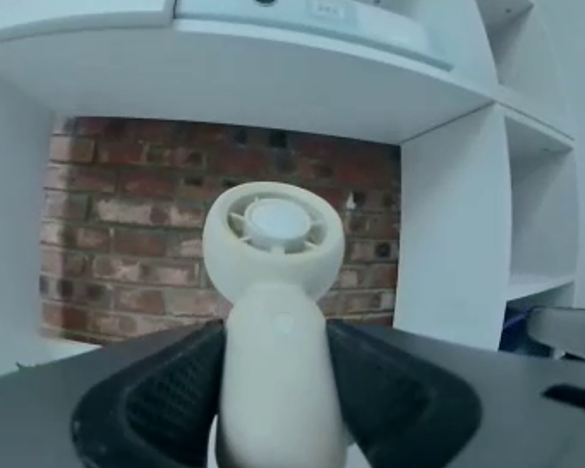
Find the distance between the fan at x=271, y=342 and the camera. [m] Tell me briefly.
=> Roughly 0.09 metres.
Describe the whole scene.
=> Two dark gripper fingers are on either side of a cream-coloured object with a round, spoked head, above a dark grey surface. Behind it is white shelving, with a reddish brick wall showing through the opening. More white shelves are on the right.
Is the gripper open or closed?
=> The gripper looks closed around a cream-coloured object, with a dark finger on each side of it.
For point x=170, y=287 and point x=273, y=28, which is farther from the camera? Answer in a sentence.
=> Point x=170, y=287 sits farther back.
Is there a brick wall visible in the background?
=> Yes, a reddish brick wall is visible behind the shelving.
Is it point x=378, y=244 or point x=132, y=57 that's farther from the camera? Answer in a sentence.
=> Point x=378, y=244 is the more distant one.
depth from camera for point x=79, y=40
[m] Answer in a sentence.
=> The depth is 0.17 metres.
